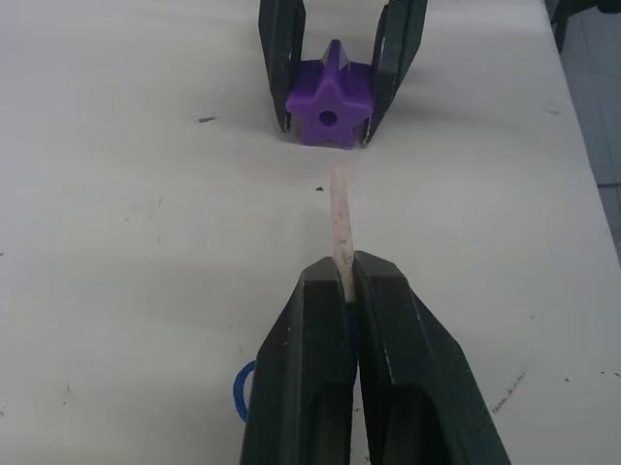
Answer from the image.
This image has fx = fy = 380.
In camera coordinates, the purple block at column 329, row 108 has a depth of 13.9 centimetres.
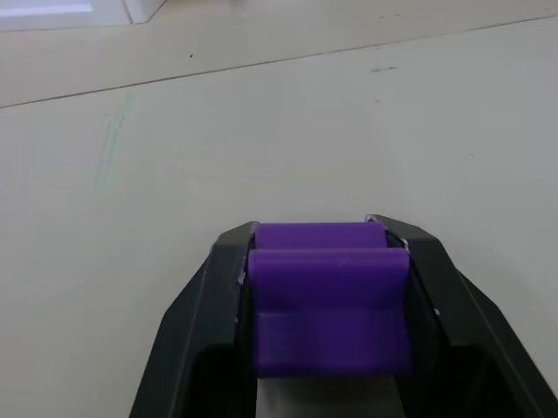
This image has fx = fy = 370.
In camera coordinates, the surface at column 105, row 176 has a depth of 13.8 centimetres.
